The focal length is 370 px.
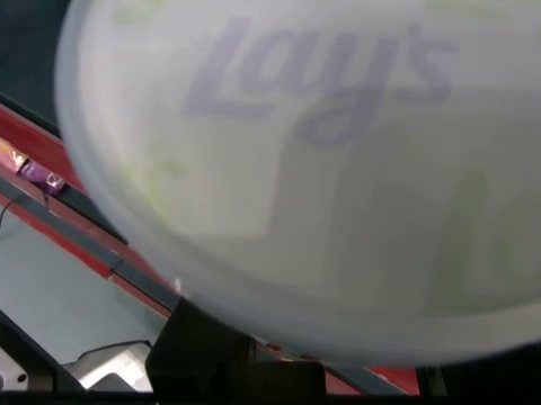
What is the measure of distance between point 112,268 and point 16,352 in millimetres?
786

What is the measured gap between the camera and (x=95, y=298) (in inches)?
45.94

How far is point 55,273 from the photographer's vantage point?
121.1 cm

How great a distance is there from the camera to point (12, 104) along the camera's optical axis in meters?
0.37

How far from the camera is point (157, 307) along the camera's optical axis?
1.09 metres

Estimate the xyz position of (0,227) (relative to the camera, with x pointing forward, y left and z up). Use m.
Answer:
(1.298, 0.898, -0.085)

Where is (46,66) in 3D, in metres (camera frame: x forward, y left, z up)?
(0.396, 0.229, 0.140)

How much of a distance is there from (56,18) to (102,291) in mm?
925

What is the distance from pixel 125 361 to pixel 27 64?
805 mm

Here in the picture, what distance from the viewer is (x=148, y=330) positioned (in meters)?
1.12

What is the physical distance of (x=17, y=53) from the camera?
409 millimetres

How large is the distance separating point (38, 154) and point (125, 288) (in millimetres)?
850

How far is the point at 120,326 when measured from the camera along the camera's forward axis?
1130mm

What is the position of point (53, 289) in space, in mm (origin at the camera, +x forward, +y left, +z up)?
(1192, 669, -271)

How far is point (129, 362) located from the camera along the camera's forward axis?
0.97m

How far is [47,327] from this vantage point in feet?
3.77

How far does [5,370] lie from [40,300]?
92.5cm
